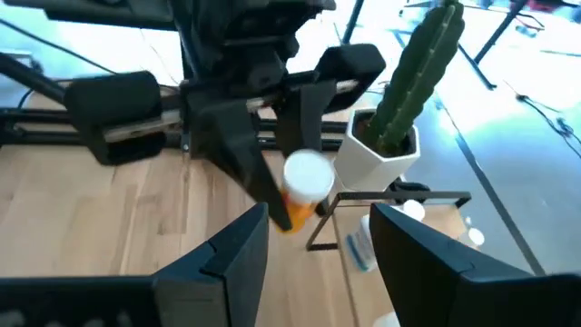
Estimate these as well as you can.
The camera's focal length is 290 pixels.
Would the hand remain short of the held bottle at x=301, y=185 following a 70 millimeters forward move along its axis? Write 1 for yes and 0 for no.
0

